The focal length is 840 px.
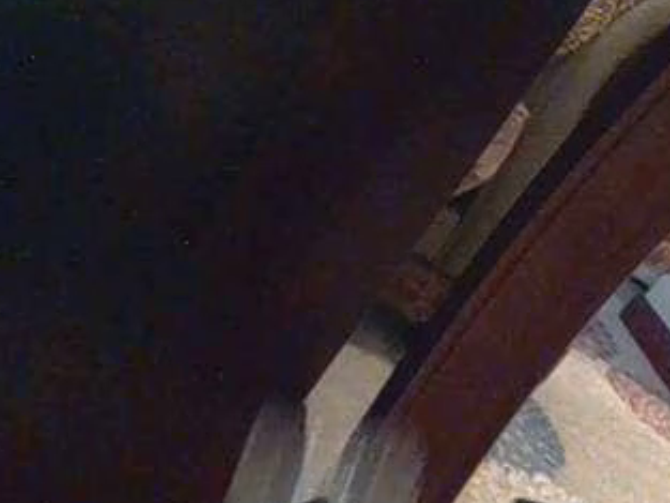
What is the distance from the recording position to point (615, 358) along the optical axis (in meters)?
2.049

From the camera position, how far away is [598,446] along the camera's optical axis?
150.4 cm

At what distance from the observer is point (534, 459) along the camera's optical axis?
1.307 metres

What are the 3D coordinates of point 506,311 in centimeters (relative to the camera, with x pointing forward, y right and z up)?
(45.5, 9.4, -3.3)

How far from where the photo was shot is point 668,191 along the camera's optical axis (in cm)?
41.8

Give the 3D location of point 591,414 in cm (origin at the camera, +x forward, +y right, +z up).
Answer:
(162.6, 51.4, -32.5)

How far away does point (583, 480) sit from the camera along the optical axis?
1340mm

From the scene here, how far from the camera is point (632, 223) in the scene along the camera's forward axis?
428 millimetres

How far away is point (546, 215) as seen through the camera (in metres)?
0.433

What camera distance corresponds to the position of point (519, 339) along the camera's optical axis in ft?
1.511

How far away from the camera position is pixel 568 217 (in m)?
0.431
